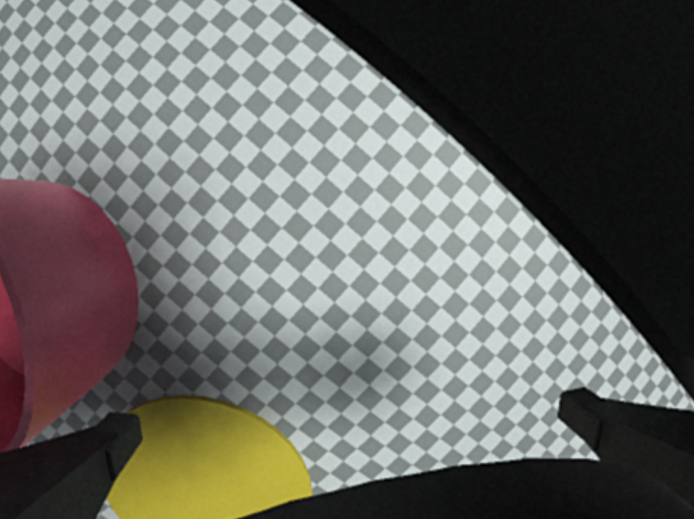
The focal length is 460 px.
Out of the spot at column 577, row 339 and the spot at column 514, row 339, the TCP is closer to the spot at column 514, row 339.
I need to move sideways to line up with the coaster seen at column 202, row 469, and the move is 2.2 inches to the left.
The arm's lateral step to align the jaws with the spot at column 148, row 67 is 3.0 inches to the left.
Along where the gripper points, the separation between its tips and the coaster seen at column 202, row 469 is 2.9 inches.
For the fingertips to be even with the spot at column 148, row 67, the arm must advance 3.0 inches.
